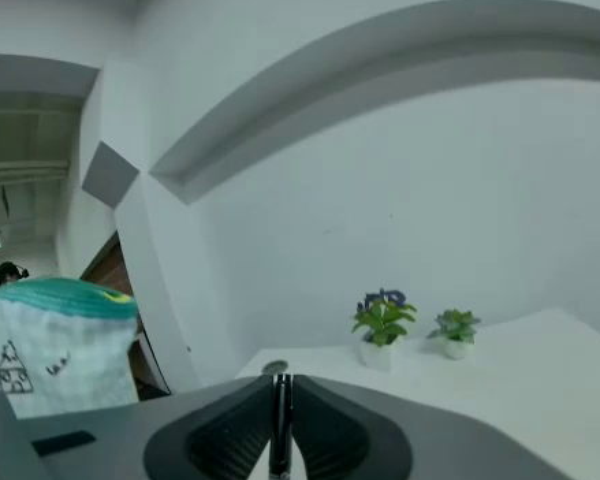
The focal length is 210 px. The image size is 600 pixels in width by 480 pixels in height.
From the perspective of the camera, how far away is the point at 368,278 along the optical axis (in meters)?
0.57

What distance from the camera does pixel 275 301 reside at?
704 mm

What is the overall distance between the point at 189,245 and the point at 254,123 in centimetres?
54.5

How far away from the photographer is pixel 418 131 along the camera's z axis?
48.5 centimetres

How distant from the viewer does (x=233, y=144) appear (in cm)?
71.7

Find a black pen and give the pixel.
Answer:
(280, 473)

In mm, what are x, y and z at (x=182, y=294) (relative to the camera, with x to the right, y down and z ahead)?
(-469, 209, 728)

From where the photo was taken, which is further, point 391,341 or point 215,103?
point 215,103

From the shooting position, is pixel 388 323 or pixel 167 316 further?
pixel 167 316

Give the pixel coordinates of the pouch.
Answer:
[62, 342]

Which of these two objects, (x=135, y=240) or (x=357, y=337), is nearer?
(x=357, y=337)

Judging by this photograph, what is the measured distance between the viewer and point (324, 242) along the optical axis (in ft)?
2.02

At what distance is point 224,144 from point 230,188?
0.17 metres

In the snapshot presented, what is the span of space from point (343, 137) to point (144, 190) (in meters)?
0.75

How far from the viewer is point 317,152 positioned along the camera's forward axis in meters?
0.60

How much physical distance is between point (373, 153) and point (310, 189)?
20.1cm

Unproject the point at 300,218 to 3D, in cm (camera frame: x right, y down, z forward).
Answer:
(0.0, -6.7, 63.9)

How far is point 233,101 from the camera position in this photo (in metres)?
0.55

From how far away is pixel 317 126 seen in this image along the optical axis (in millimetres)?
591
